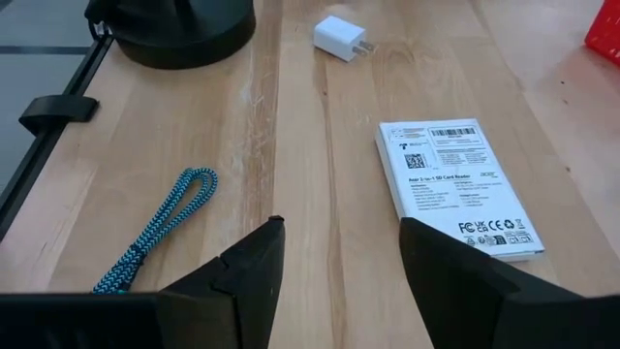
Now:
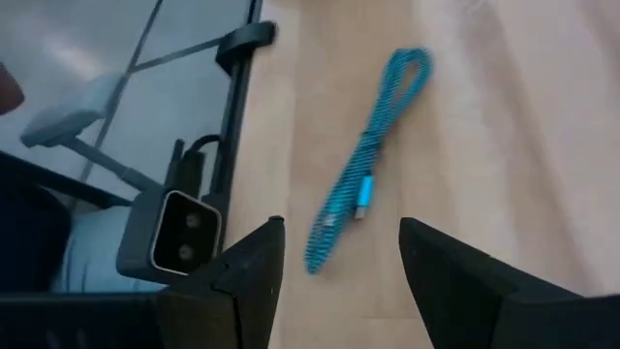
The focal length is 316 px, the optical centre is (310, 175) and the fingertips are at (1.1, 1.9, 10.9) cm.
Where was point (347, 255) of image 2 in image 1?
out of view
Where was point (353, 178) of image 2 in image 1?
[104, 291]
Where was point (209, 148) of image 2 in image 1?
out of view
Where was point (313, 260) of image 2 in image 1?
out of view
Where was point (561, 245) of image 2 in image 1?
out of view
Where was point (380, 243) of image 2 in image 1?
out of view
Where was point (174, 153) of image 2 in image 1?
out of view
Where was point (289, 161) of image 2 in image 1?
[58, 255]
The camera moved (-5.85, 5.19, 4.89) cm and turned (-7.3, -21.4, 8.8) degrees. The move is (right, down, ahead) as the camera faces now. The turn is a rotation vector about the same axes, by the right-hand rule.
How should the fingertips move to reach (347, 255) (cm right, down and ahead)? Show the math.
Same point in image 1: out of view, so can't triangulate
Depth ~ 16.9 cm
Right of the camera = (x - centre x) * depth / focal length = (347 - 310) * 16.9 / 316 = 2.0 cm
Down from the camera = (y - centre y) * depth / focal length = (255 - 175) * 16.9 / 316 = 4.3 cm
Offset = (right, down, depth) - fingertips = (2.0, 4.3, 16.9) - (1.1, 1.9, 10.9) = (0.9, 2.4, 6.0) cm
Between the fingers? no
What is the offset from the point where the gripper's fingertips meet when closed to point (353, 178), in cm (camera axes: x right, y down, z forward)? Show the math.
Same point in image 1: (104, 291)
Lens distortion: small
Corrected for the turn = (104, 291) rotated by (7.3, 21.4, -8.8) degrees = (262, 251)
Parallax in x = 262 - 353 = -91 px
Pixels from centre = 262 - 310 = -48 px
Depth = (focal length * move right - pixels from centre * move ahead) / parallax = (316 * (-5.85) - (-48) * 4.89) / (-91) = (-1848.6 - (-234.72)) / (-91) = -1613.88 / (-91) = 17.7 cm
Right of the camera = (x - centre x) * depth / focal length = (353 - 310) * 17.7 / 316 = 2.4 cm
Down from the camera = (y - centre y) * depth / focal length = (178 - 175) * 17.7 / 316 = 0.2 cm
Offset = (right, down, depth) - fingertips = (2.4, 0.2, 17.7) - (1.1, 1.9, 10.9) = (1.3, -1.7, 6.8) cm
Between the fingers? no
